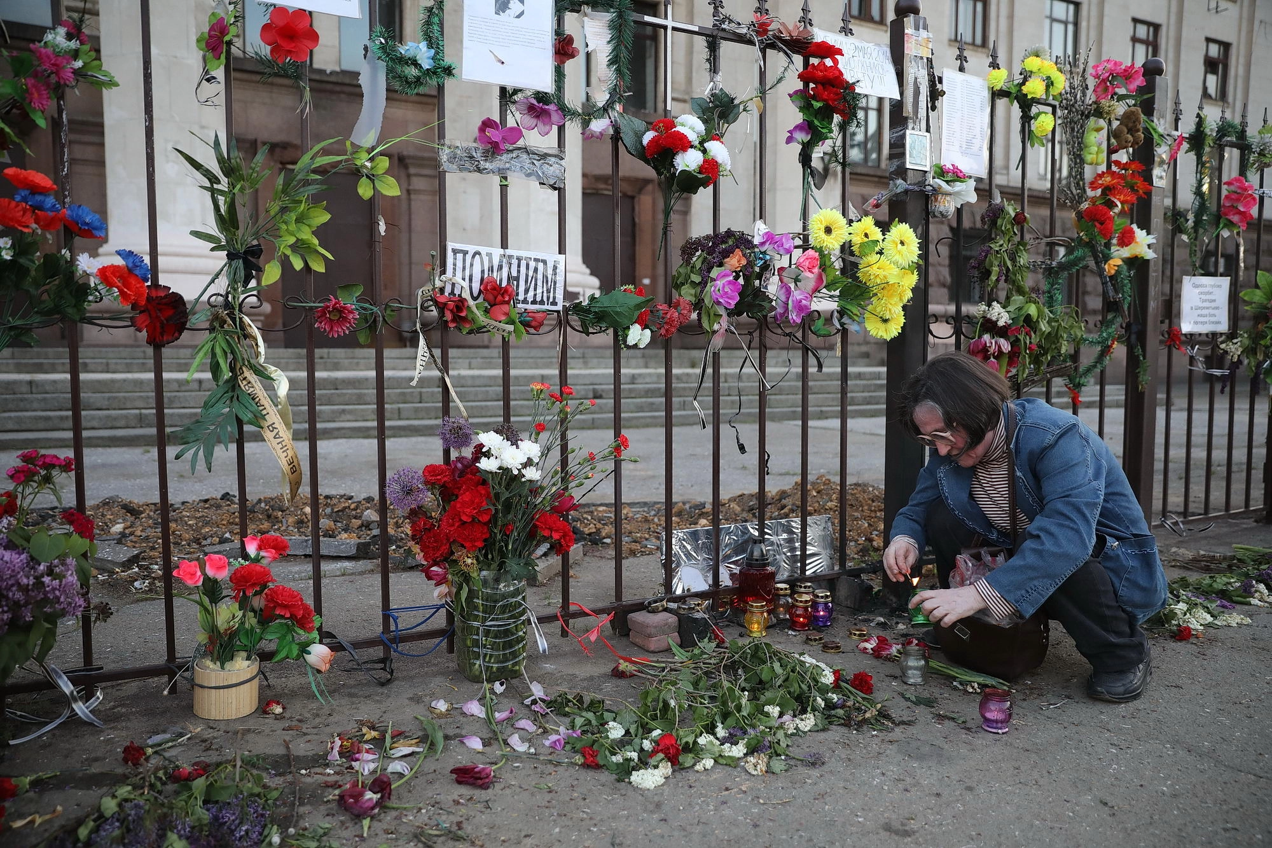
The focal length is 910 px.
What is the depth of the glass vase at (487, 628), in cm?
268.4
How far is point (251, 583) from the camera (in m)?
2.375
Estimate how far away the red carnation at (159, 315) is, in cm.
241.2
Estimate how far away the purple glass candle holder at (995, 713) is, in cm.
243.6
